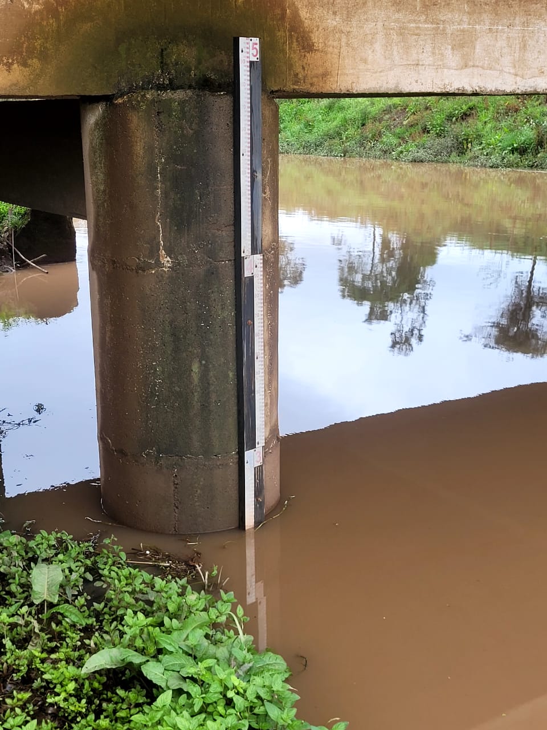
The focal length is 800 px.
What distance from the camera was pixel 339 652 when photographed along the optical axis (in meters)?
3.78

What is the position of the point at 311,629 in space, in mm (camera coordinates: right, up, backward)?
(188, -1314, -3965)

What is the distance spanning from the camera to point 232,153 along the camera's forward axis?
14.4 feet

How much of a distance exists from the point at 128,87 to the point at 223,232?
0.92 metres

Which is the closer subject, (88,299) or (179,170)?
(179,170)

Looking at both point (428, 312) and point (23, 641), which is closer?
point (23, 641)

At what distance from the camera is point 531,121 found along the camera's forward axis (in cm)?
2670

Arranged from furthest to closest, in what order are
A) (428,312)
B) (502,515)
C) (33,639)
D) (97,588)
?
(428,312) > (502,515) > (97,588) > (33,639)

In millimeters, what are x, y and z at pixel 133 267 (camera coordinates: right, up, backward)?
(-793, 552, -4500)

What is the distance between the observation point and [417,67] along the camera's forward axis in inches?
193

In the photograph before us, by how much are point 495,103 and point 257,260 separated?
88.7ft

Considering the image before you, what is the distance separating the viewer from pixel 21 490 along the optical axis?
5.48m

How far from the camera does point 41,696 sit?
3.17 metres

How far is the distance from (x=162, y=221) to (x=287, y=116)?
39.7 metres

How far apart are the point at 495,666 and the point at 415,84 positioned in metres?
3.36

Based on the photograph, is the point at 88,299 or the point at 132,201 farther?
the point at 88,299

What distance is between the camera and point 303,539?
4.81 metres

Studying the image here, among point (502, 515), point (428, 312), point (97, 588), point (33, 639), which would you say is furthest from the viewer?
point (428, 312)

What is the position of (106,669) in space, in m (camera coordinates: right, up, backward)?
(-0.69, -1.25, -3.28)

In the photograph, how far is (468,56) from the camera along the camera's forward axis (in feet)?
16.4

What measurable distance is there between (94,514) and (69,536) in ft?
2.46

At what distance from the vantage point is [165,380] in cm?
458

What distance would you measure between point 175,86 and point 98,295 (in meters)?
1.28
